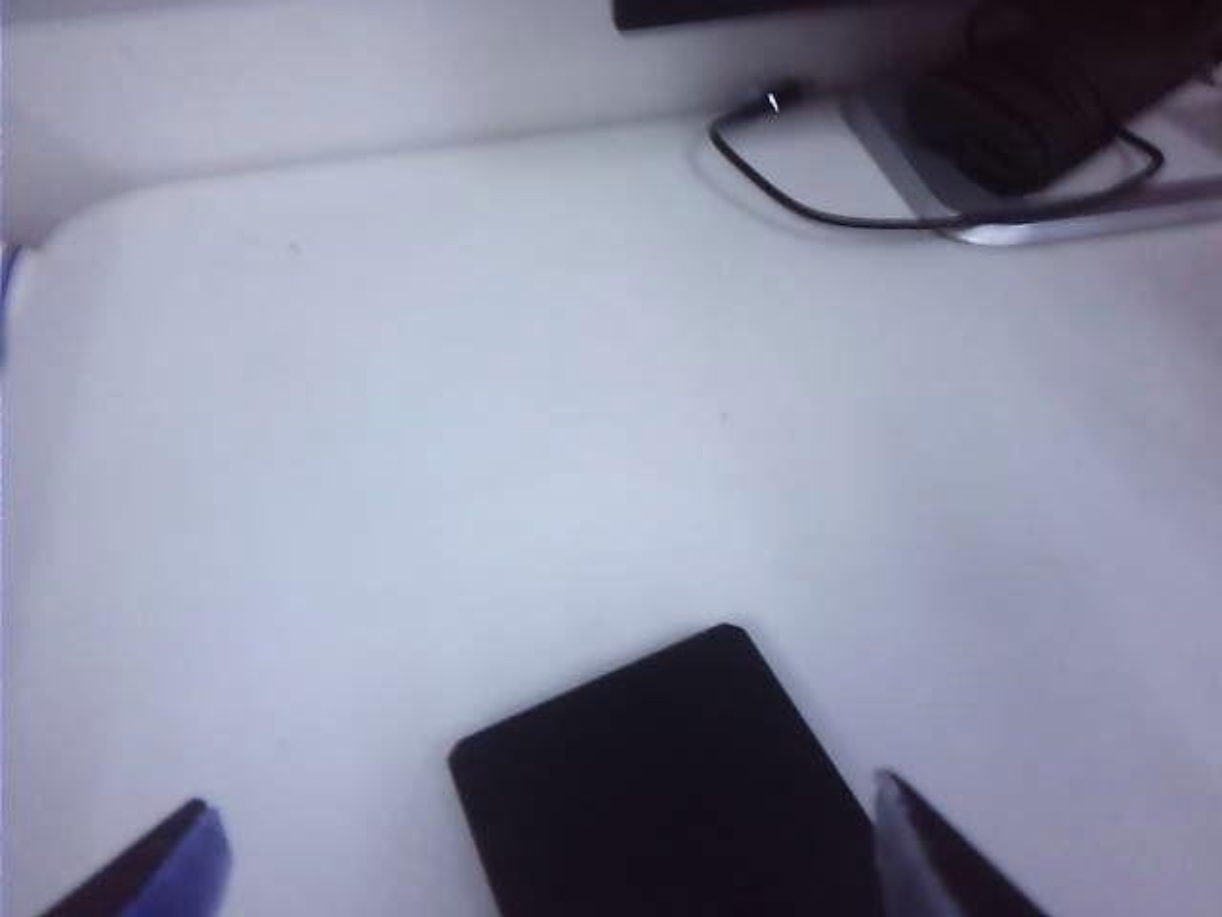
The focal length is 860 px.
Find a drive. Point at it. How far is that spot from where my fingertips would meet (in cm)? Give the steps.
Where the fingertips would meet: pixel (542, 808), depth ≈ 9.5 cm
Drive: pixel (659, 795), depth ≈ 19.8 cm
Forward = object depth − fingertip depth = 19.8 − 9.5 = 10.3 cm
Right of the fingertips ≈ 1.7 cm
Down from the fingertips ≈ 3.8 cm
Straight-line distance = √(forward² + right² + down²) = √(10.3² + 1.7² + 3.8²) = 11.1 cm
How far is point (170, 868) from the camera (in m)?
0.08
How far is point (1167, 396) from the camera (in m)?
0.29
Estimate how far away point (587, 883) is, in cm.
18.6
